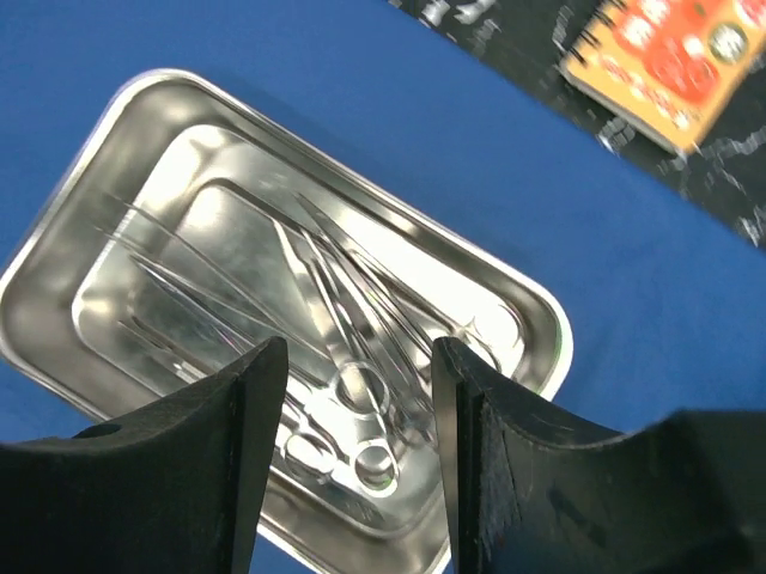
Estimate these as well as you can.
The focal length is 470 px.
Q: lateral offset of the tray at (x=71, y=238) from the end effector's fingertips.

left: 14.7 centimetres

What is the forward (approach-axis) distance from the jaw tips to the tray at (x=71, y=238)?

9.0 centimetres

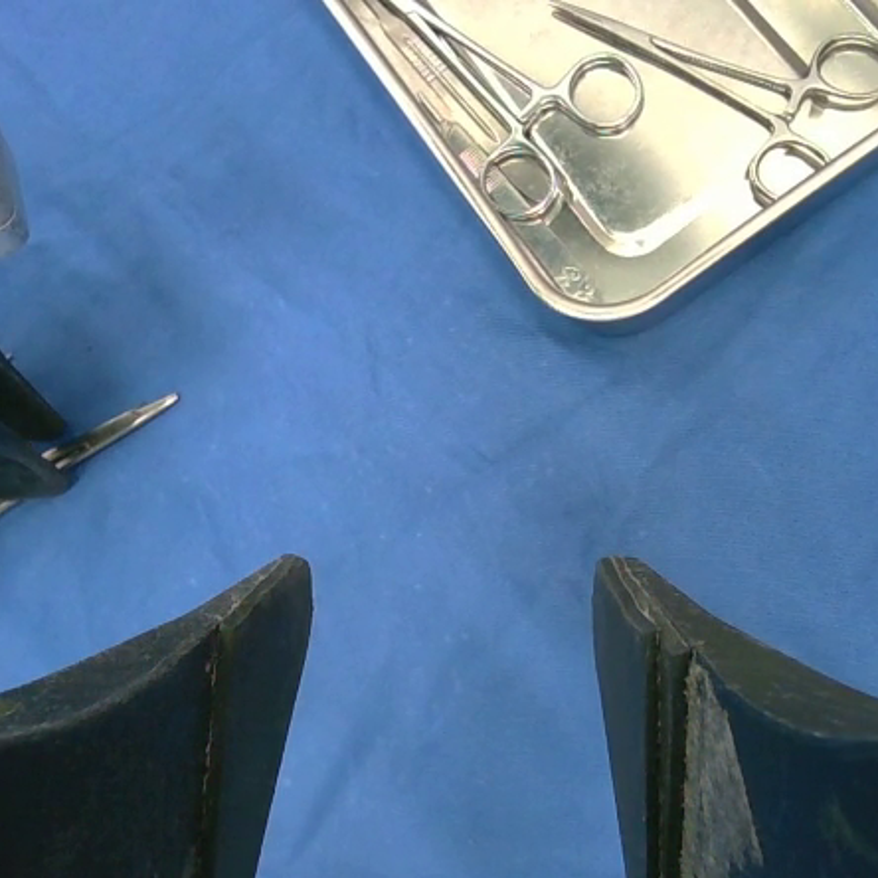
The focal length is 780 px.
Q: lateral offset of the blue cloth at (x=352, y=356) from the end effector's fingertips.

left: 4.3 centimetres

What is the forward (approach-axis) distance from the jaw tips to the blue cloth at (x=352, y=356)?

14.8 centimetres

